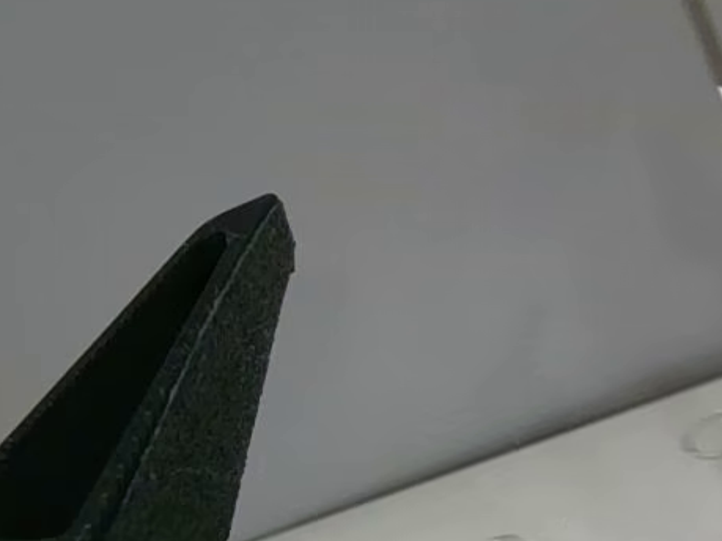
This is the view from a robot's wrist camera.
Need depth of point 398,329 from the camera. A rough figure will do. -> About 416 millimeters.
At what distance from the camera does point 365,397 appear? A rough figure will do. -> 450 millimeters or so.
Which one is closer up, point 156,5 or point 574,456? -> That's point 156,5.
Find the depth of point 392,11. A rough figure will do. -> The depth is 305 millimeters.
Camera-to-point 419,436 range? A rough figure will do. -> Estimated at 474 millimeters.
Are the camera and point 261,21 separated by more than 200 millimeters? -> yes
